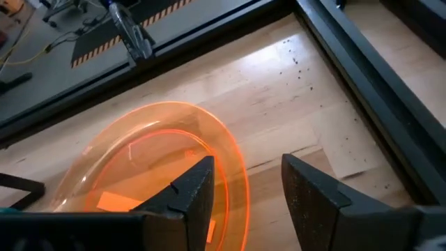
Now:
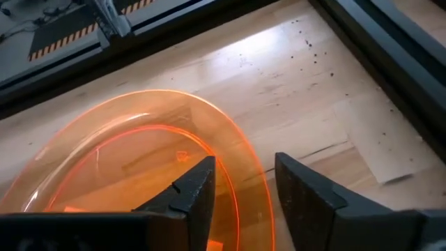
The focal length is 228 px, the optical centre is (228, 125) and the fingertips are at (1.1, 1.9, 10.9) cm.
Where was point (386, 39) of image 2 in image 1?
[348, 62]
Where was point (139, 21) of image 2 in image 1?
[160, 44]
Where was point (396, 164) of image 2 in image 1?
[352, 164]
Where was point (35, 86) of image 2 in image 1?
[82, 98]
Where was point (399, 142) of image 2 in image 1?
[358, 146]
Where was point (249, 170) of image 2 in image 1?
[238, 166]
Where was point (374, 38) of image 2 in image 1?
[339, 61]
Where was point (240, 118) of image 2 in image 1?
[234, 125]
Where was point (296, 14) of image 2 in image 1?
[288, 34]
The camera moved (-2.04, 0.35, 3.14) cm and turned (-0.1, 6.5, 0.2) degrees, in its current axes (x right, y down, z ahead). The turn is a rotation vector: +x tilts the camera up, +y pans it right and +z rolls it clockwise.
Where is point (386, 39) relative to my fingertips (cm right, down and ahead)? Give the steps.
Same point in image 1: (348, 62)
Lens distortion: small
Without the rotation = (348, 62) rotated by (0.1, -6.5, -0.2) degrees = (317, 64)
Parallax in x = 317 − 386 = -69 px
Pixels from centre = 317 − 228 = 89 px
Depth = (focal length × move right − pixels from centre × move ahead) / parallax = (228 × (-2.04) − 89 × 3.14) / (-69) = (-465.12 − 279.46) / (-69) = -744.58 / (-69) = 10.8 cm
Right of the camera = (x − centre x) × depth / focal length = (386 − 228) × 10.8 / 228 = 7.5 cm
Down from the camera = (y − centre y) × depth / focal length = (39 − 125) × 10.8 / 228 = -4.1 cm
From the fingertips = (right, down, depth) − fingertips = (7.5, -4.1, 10.8) − (1.1, 1.9, 10.9) = (6.4, -6.0, -0.1) cm
Between the fingers? no
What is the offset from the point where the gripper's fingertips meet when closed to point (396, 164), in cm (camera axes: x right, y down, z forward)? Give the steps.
Same point in image 1: (352, 164)
Lens distortion: small
Without the rotation = (352, 164) rotated by (0.1, -6.5, -0.2) degrees = (320, 161)
Parallax in x = 320 − 396 = -76 px
Pixels from centre = 320 − 228 = 92 px
Depth = (focal length × move right − pixels from centre × move ahead) / parallax = (228 × (-2.04) − 92 × 3.14) / (-76) = (-465.12 − 288.88) / (-76) = -754 / (-76) = 9.9 cm
Right of the camera = (x − centre x) × depth / focal length = (396 − 228) × 9.9 / 228 = 7.3 cm
Down from the camera = (y − centre y) × depth / focal length = (164 − 125) × 9.9 / 228 = 1.7 cm
From the fingertips = (right, down, depth) − fingertips = (7.3, 1.7, 9.9) − (1.1, 1.9, 10.9) = (6.2, -0.2, -1.0) cm
Between the fingers? no
